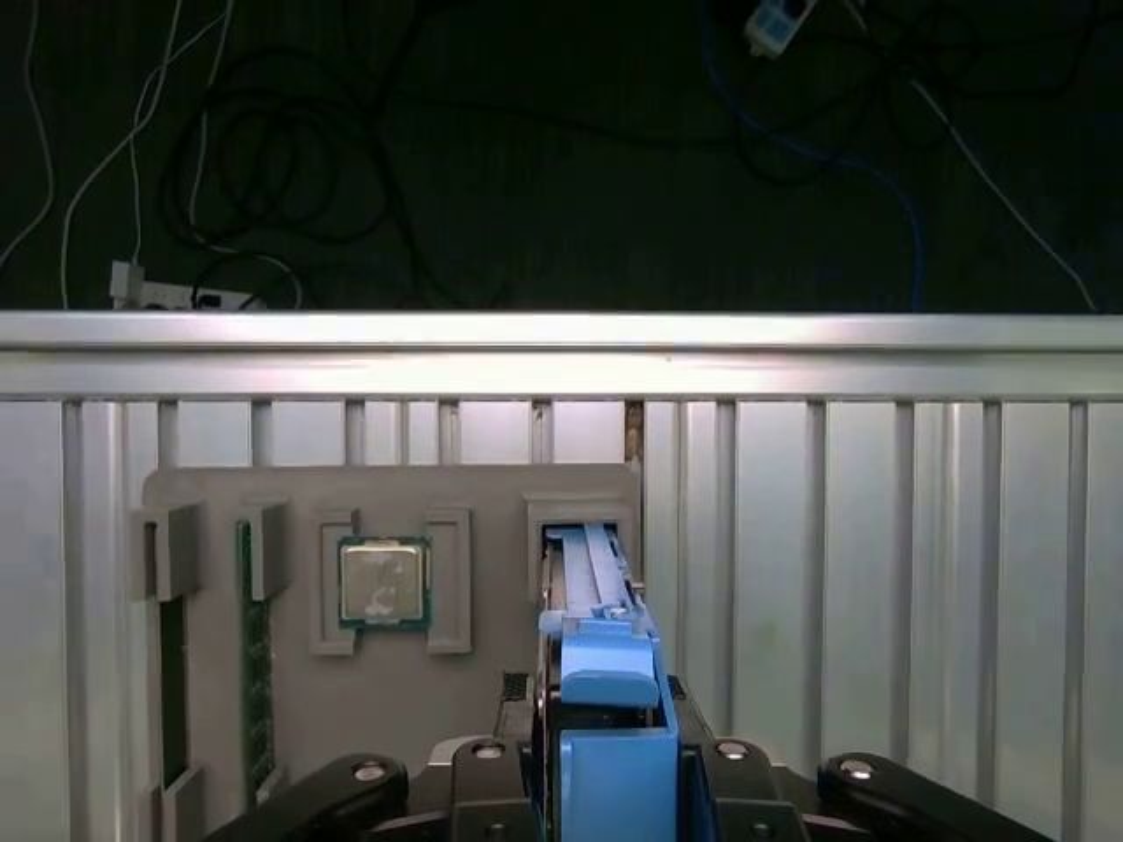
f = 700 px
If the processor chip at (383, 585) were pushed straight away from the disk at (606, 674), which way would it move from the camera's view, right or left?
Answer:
left
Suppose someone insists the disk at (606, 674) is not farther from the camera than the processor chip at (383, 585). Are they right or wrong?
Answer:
right
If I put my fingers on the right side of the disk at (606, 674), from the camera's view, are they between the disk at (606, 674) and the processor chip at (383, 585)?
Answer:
no
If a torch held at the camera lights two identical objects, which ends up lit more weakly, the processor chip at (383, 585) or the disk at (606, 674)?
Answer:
the processor chip
